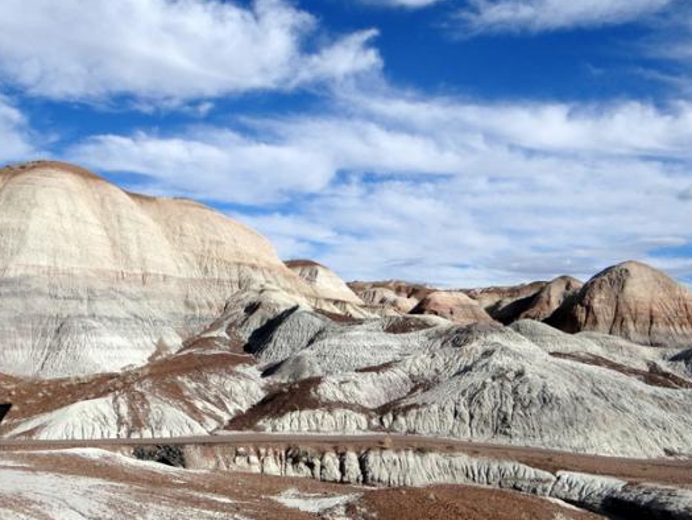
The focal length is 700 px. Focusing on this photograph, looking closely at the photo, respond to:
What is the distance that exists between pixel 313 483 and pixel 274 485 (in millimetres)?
2983

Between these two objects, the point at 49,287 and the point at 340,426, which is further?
the point at 49,287

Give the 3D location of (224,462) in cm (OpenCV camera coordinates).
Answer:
(-706, 1180, 3999)

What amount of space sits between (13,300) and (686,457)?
67.1 meters

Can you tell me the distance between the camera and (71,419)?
4597cm

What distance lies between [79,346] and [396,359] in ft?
110

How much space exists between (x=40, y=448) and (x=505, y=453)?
2709 centimetres

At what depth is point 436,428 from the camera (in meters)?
52.9

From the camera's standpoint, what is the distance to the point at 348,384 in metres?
58.9

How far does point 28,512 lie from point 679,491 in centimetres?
2792

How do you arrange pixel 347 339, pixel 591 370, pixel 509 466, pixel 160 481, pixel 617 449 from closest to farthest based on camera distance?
pixel 160 481, pixel 509 466, pixel 617 449, pixel 591 370, pixel 347 339

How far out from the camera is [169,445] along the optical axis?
40413 mm

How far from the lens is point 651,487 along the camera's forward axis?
1328 inches

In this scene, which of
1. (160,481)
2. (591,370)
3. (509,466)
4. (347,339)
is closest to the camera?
(160,481)

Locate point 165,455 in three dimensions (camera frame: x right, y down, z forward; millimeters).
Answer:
(-10517, 11417, 39859)

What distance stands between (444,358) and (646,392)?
56.6ft

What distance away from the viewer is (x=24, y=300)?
76.5 meters

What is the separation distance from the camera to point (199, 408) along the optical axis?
5356cm

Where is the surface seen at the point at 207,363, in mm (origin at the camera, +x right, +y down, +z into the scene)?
(-13740, 10301, 68407)

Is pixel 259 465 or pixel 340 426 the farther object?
pixel 340 426

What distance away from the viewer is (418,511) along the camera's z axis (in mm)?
23597

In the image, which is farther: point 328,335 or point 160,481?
point 328,335

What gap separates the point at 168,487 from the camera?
82.0 feet
